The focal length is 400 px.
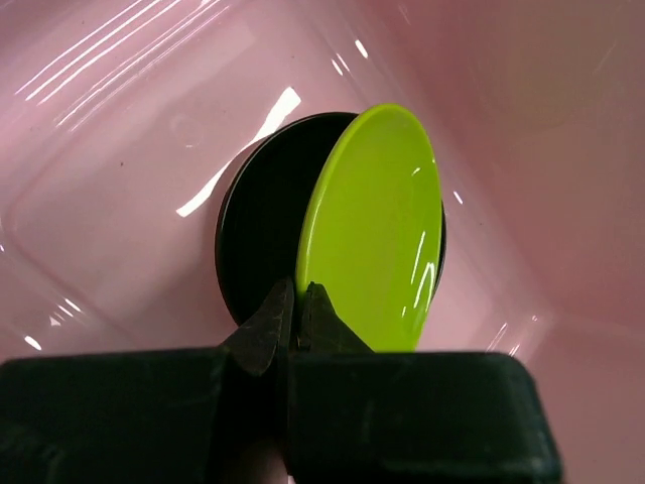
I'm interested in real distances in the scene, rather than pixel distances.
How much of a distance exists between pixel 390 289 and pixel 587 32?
149 millimetres

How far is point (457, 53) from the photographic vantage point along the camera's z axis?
0.23m

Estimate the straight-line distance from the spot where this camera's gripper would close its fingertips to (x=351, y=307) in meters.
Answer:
0.04

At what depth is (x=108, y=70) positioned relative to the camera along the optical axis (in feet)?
0.62

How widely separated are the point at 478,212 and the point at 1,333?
0.29 meters

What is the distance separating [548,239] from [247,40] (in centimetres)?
23.8

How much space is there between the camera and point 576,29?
179 millimetres

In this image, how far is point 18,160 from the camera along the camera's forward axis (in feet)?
0.58

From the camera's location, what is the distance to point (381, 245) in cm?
19.1

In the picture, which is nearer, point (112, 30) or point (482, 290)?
point (112, 30)

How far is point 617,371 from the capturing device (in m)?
0.29

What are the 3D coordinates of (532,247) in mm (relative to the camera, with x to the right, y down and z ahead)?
(154, 4, 293)

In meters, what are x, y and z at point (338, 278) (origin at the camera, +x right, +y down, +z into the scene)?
(0.005, 0.016, 0.171)

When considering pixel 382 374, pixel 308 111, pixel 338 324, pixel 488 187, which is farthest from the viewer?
pixel 488 187

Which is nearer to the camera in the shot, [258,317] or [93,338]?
[258,317]

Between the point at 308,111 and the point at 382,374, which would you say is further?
the point at 308,111

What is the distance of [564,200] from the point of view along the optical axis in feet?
0.82

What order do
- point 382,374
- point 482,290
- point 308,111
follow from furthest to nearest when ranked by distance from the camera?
point 482,290 > point 308,111 > point 382,374

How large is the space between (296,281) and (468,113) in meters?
0.18

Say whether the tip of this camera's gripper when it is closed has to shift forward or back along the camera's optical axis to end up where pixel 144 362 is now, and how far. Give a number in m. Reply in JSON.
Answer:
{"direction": "back", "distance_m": 0.115}

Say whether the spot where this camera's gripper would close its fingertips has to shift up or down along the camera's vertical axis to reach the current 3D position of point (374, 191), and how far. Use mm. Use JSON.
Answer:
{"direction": "up", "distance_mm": 42}

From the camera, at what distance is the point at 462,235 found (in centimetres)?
29.8

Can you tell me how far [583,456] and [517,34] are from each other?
10.84 inches

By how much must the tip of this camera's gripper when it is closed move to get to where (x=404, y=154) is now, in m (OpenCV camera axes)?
(0.044, -0.060, 0.038)

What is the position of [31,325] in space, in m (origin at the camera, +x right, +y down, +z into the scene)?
(-0.138, 0.039, 0.183)

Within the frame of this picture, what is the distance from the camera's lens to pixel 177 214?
0.21 m

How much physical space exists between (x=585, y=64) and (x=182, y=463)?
0.23m
